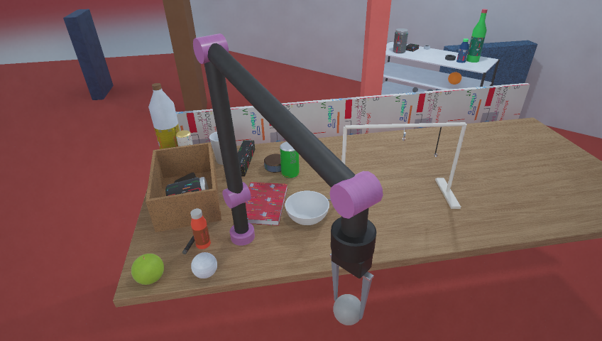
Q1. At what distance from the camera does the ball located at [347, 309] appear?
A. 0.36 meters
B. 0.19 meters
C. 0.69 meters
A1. C

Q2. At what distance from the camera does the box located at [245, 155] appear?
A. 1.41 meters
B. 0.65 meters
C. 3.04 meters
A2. A

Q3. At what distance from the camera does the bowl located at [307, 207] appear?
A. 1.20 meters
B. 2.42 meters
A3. A

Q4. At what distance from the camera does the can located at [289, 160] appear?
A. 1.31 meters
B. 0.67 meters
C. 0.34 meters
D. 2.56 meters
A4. A

